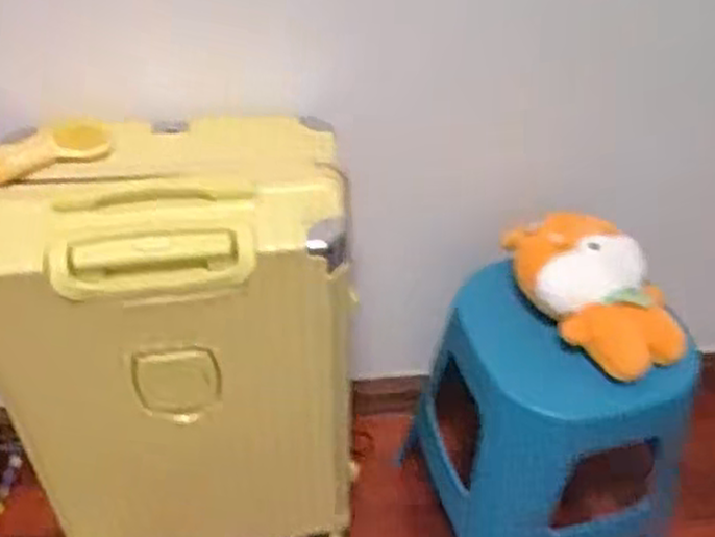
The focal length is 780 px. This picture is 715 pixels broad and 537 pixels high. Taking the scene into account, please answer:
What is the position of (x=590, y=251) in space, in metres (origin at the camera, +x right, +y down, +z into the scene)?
(0.298, -0.022, 0.992)

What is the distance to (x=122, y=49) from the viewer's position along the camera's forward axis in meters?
0.959

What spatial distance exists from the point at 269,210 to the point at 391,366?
655mm

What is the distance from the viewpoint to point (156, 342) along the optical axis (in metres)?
0.924

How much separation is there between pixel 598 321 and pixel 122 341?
57.5 cm

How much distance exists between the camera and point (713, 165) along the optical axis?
1.287 meters

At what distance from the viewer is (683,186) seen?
1.341 meters

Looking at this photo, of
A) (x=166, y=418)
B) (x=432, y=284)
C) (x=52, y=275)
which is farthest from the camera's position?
(x=432, y=284)

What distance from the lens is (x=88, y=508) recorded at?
1.123m

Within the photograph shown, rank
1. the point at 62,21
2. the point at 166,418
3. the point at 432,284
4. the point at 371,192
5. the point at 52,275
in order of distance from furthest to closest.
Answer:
the point at 432,284 → the point at 371,192 → the point at 166,418 → the point at 62,21 → the point at 52,275

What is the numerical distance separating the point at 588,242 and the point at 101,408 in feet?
2.131

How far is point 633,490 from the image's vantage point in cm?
109.6

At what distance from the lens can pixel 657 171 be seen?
1.313 m

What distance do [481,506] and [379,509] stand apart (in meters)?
0.232

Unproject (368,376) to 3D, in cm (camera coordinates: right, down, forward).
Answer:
(2.2, 20.2, 147.9)

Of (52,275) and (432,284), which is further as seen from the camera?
(432,284)

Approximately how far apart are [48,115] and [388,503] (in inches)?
31.82

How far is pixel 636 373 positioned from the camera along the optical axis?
0.979 m

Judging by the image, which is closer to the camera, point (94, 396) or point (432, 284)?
point (94, 396)

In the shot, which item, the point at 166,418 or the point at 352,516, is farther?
the point at 352,516

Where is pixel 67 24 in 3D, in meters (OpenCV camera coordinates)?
(-0.342, -0.289, 0.928)

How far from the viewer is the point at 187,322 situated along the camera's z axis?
89.7 cm

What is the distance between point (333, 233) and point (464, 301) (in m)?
0.318
